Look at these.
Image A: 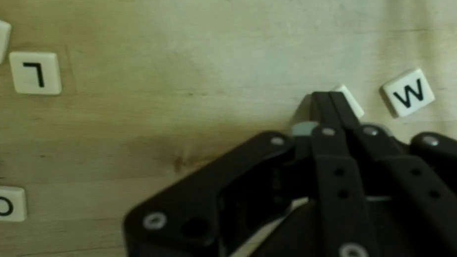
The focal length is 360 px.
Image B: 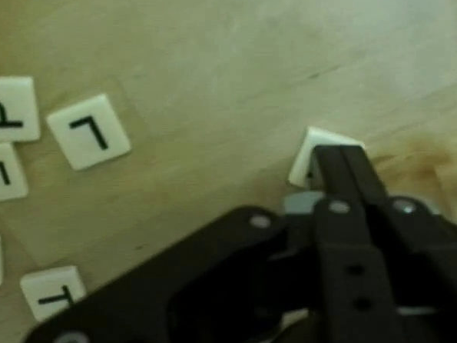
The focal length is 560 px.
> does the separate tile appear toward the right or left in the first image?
left
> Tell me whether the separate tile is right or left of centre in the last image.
left
